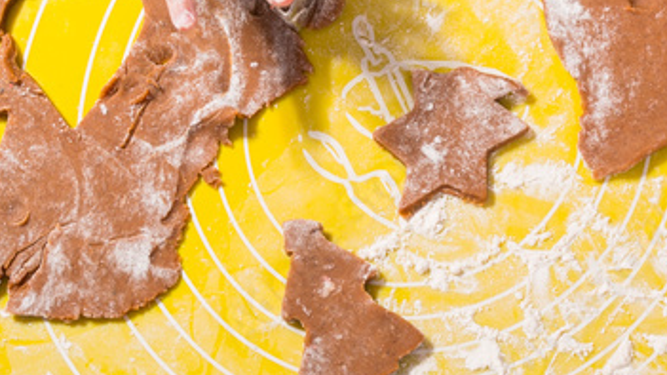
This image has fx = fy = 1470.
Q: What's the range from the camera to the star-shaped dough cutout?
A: 55.4 centimeters
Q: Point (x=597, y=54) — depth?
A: 55.7 centimeters
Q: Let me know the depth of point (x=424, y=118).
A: 55.6 centimeters
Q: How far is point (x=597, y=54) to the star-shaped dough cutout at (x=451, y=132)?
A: 6.3 centimeters
